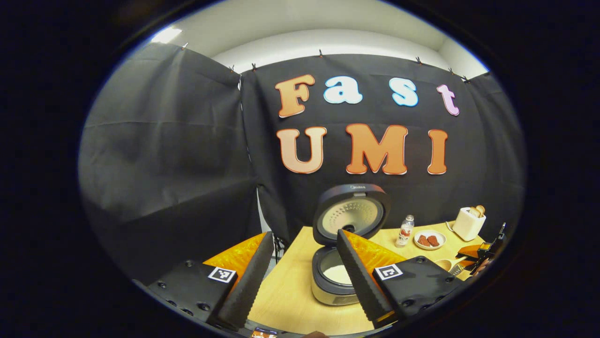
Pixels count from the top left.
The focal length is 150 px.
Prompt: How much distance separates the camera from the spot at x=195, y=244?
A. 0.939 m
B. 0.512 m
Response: B.

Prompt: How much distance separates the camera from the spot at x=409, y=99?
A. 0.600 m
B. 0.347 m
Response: A.

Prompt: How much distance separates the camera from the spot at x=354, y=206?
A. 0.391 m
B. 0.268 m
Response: A.

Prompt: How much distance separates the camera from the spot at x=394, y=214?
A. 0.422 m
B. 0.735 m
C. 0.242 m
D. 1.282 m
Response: B.

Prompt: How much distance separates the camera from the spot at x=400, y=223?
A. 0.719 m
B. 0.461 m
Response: A.

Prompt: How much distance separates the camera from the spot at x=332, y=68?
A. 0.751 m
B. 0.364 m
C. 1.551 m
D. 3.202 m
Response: A.

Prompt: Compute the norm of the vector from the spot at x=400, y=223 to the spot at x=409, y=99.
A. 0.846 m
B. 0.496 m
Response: A.

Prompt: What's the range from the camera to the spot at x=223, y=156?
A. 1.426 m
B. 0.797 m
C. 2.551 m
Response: B.

